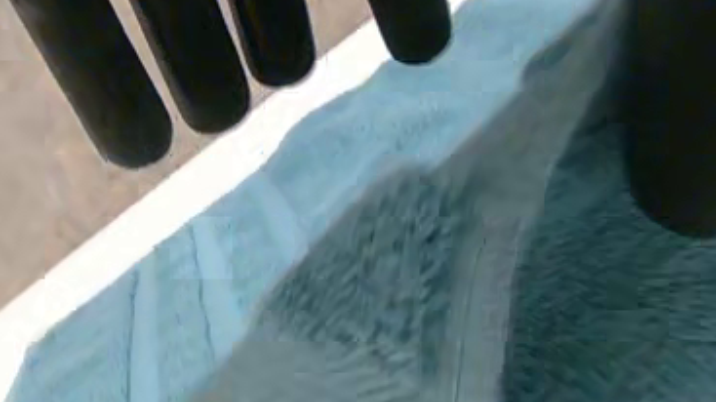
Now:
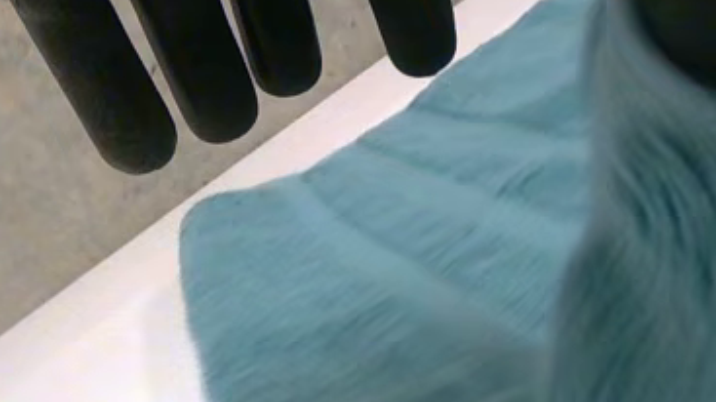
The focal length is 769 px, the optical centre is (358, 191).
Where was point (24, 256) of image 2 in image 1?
[4, 244]
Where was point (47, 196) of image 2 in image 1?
[23, 184]
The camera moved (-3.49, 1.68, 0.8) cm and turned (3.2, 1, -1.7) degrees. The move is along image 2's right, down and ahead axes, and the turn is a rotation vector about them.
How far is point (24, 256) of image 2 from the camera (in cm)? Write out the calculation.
In image 1: (4, 244)
Lens distortion: small
With the camera's turn undone = (4, 244) rotated by (-3.2, -1, 1.7) degrees = (-16, 277)
Shift in x = -16 − 24 = -40 px
Pixels from centre = -16 − 358 = -374 px
Depth = (focal length × move right − pixels from centre × move ahead) / shift = (769 × (-3.49) − (-374) × 0.8) / (-40) = (-2683.81 − (-299.2)) / (-40) = -2384.61 / (-40) = 59.6 cm
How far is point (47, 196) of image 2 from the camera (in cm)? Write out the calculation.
In image 1: (23, 184)
Lens distortion: small
With the camera's turn undone = (23, 184) rotated by (-3.2, -1, 1.7) degrees = (6, 217)
Shift in x = 6 − 47 = -41 px
Pixels from centre = 6 − 358 = -352 px
Depth = (focal length × move right − pixels from centre × move ahead) / shift = (769 × (-3.49) − (-352) × 0.8) / (-41) = (-2683.81 − (-281.6)) / (-41) = -2402.21 / (-41) = 58.6 cm
